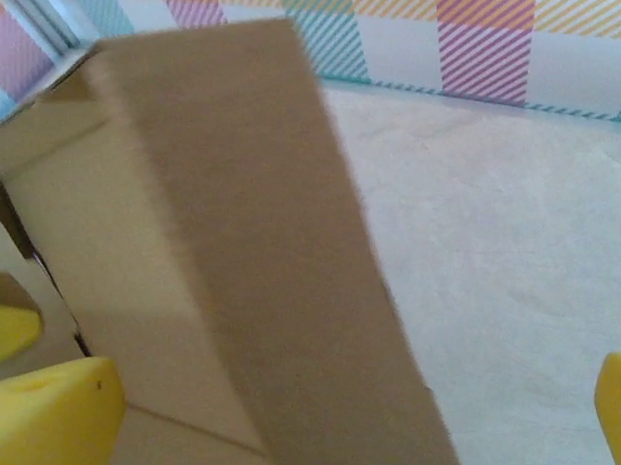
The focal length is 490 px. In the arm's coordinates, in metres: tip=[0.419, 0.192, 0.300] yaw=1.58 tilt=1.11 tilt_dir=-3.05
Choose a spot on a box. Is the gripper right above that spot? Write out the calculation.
Box: at (173, 181)
Going straight down, the gripper lands at: (380, 417)
Error right in the image ≈ -0.028 m
Error up in the image ≈ 0.027 m
Image right, in the arm's axes = (cos(yaw), sin(yaw)) = (cos(1.58), sin(1.58)) = (-0.009, 1.000)
Image up, in the arm's axes = (-sin(yaw), cos(yaw)) = (-1.000, -0.009)
Move = error right × image right + error up × image up = -0.028 × (-0.009, 1.000) + 0.027 × (-1.000, -0.009) = (-0.027, -0.028) m
Goal = tip + move = (0.419, 0.192) + (-0.027, -0.028) = (0.392, 0.164) m
Length of the move = √((-0.027)² + (-0.028)²) = 0.039 m
Lined up (within 0.02 m)? 0.039 ≥ 0.02, so no
